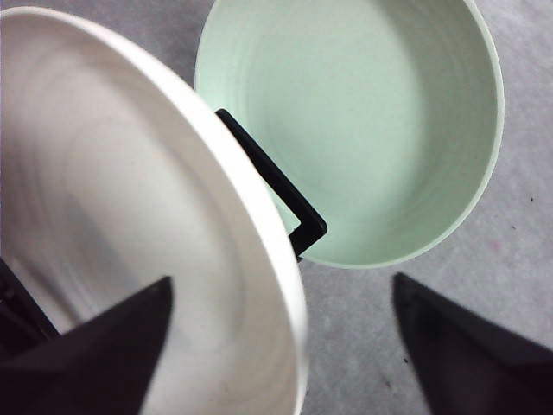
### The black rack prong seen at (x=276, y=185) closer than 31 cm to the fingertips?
Yes

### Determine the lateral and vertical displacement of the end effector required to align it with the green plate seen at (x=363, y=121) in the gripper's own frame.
Right by 5.0 cm, up by 3.7 cm

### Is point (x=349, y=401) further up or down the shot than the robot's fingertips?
Down

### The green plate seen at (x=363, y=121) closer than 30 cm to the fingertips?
Yes

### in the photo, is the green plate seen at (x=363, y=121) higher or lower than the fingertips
Higher

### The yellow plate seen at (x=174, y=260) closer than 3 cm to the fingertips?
No

